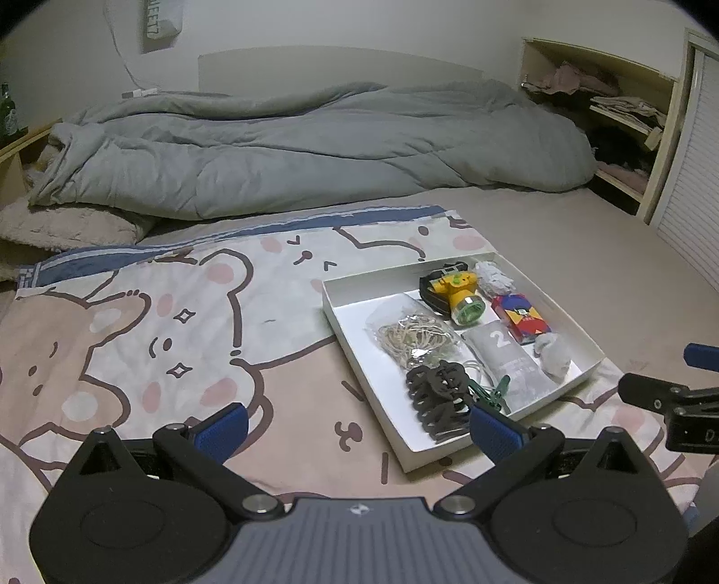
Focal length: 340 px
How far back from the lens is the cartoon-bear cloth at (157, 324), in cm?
The depth is 44.3cm.
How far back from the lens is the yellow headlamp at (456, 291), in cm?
The depth is 45.8cm.
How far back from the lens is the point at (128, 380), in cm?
The depth is 36.9cm.
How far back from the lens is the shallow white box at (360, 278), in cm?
The depth is 47.8cm.
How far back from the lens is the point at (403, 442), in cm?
The depth is 29.3cm.
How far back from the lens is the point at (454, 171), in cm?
The depth is 85.2cm.
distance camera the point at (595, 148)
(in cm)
Depth: 104.8cm.
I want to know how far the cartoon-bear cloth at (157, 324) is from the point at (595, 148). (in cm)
I get 167.6cm.
